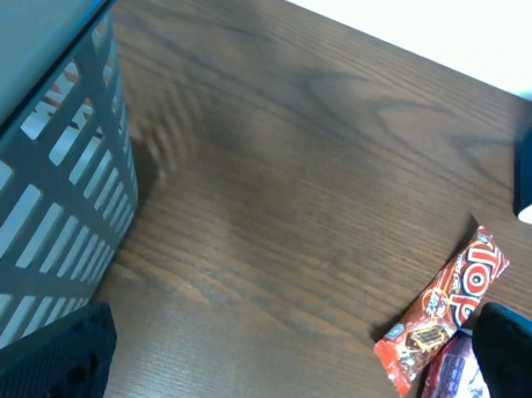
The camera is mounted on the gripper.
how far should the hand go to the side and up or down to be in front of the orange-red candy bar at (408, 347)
Right by 10.1 cm; down by 19.4 cm.
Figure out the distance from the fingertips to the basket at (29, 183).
~11.3 cm.
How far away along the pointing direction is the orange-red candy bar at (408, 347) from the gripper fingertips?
~16.2 cm.
